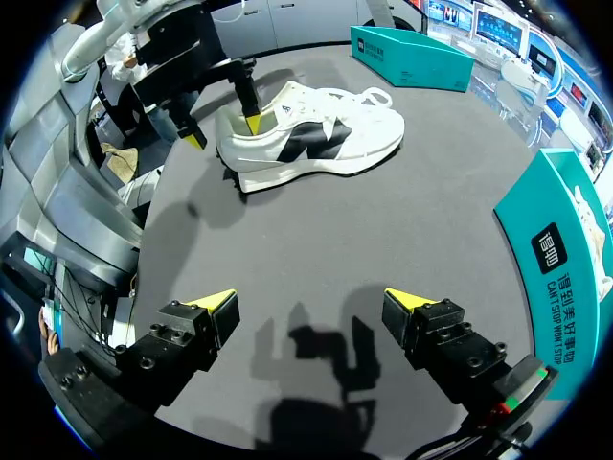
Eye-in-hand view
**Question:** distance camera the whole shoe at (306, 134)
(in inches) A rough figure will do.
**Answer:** 9 in.

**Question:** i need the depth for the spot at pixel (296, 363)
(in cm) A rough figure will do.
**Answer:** 18 cm.

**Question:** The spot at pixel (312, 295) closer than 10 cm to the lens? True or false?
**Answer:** False.

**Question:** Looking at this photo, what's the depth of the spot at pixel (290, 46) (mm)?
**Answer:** 1720 mm.

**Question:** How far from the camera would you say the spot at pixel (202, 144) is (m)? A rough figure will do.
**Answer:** 0.25 m.

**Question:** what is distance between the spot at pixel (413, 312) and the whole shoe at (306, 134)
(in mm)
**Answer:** 223 mm.

